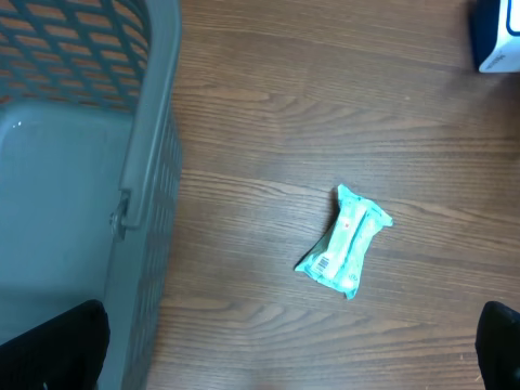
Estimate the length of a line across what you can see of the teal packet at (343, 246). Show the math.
Actual size ≈ 12.2 cm
Opposite edges: (324, 284), (368, 200)
Apparent size = sqrt((368 - 324)^2 + (284 - 200)^2) = 95 px
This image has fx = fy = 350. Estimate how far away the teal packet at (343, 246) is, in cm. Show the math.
Depth = focal length * actual size / apparent size = 350 * 12.2 / 95 = 44.9 cm
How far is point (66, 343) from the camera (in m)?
0.078
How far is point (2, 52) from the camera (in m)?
0.327
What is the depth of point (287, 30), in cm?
50.7
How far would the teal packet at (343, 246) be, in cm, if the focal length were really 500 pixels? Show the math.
Depth = focal length * actual size / apparent size = 500 * 12.2 / 95 = 64.2 cm
